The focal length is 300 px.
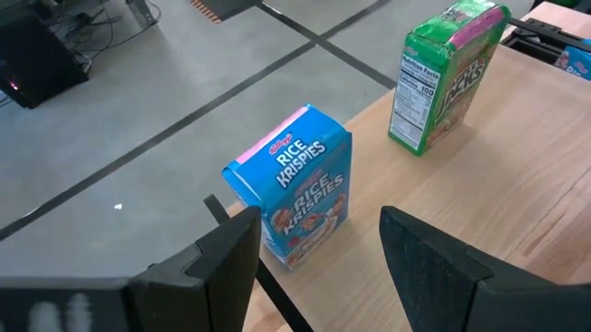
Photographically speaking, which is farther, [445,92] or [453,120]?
[453,120]

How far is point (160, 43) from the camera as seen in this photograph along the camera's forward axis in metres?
2.377

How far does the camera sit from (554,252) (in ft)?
0.782

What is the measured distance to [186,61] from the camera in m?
2.197

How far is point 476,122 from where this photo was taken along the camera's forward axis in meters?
0.317

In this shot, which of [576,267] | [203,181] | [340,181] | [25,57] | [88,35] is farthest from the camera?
[88,35]

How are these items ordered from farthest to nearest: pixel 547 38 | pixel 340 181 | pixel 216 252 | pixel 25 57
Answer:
pixel 25 57
pixel 547 38
pixel 340 181
pixel 216 252

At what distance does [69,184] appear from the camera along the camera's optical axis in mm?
1680

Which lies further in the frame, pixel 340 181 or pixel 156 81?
pixel 156 81

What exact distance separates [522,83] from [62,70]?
270.0cm

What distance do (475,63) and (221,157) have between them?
1515 mm

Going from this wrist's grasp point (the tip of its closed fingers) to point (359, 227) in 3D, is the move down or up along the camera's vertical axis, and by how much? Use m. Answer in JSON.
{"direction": "down", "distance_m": 0.034}

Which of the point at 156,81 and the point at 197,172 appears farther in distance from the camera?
the point at 156,81

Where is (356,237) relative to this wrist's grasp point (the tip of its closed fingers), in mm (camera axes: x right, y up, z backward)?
(43, -42, -156)

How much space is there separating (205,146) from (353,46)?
3.905ft

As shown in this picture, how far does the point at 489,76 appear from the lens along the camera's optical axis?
351 millimetres

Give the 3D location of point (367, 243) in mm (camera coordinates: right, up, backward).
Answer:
(61, -66, -261)

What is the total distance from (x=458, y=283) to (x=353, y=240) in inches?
8.13

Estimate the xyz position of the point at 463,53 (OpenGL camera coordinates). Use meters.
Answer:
(0.121, 0.084, -0.217)

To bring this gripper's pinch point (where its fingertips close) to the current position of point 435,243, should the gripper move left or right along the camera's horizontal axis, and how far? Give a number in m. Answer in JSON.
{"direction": "right", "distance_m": 0.024}

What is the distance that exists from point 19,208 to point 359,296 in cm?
210.6

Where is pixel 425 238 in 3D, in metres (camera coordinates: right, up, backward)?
(0.033, -0.018, -0.078)

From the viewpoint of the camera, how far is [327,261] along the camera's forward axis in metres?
0.257

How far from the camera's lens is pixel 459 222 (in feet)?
0.857

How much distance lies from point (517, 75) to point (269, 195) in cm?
35.4

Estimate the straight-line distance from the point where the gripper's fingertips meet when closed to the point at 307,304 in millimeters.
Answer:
159

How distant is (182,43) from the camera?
2.335 meters
